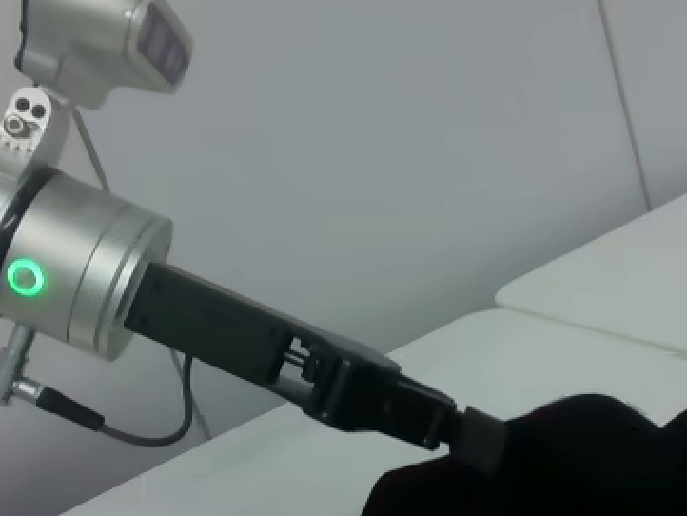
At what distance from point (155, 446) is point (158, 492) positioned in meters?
0.124

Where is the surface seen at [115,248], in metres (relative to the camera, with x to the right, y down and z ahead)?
(-0.083, -0.003, 0.419)

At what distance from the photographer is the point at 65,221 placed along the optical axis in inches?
16.51

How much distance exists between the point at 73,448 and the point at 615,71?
504 millimetres

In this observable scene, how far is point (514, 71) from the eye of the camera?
886 mm

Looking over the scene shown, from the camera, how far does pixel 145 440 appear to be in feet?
2.720

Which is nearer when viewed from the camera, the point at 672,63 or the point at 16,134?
the point at 16,134

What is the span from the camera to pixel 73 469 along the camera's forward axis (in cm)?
81.7

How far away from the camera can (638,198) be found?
94.9 cm

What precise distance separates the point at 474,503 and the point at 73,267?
0.668ft

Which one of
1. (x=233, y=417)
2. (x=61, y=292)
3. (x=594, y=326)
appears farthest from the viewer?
(x=233, y=417)

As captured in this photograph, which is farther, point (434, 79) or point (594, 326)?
point (434, 79)

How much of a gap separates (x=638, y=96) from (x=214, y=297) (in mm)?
592

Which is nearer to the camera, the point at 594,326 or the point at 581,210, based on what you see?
the point at 594,326

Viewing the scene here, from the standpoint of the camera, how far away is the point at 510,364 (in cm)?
71.8

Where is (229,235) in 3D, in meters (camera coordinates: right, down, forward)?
(-0.082, -0.016, 0.831)

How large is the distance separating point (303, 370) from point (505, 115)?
49.9cm

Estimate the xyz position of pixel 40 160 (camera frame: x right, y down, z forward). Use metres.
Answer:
(-0.113, -0.036, 0.435)

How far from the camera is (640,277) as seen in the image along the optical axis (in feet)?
2.579

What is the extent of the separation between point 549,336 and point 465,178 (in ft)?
0.618

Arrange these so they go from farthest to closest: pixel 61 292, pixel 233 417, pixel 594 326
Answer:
pixel 233 417 > pixel 594 326 > pixel 61 292

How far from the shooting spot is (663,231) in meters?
0.860

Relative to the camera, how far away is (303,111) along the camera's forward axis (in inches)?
32.85
